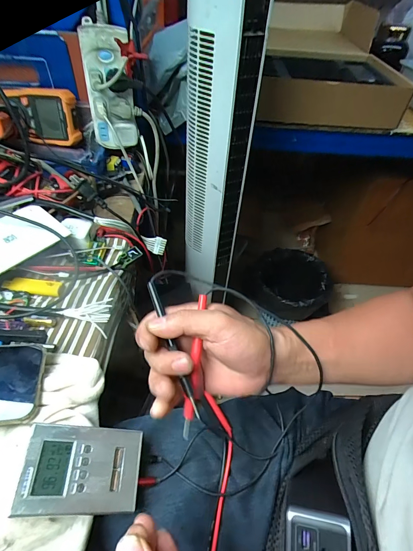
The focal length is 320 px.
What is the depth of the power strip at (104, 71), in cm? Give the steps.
Opposite edges: (101, 24), (115, 150)
Real size ≈ 19.9 cm
Size in the image = sqrt((115 - 101)^2 + (150 - 24)^2) = 127 px
Distance = focal length * real size / size in the image = 320 * 19.9 / 127 = 50.1 cm
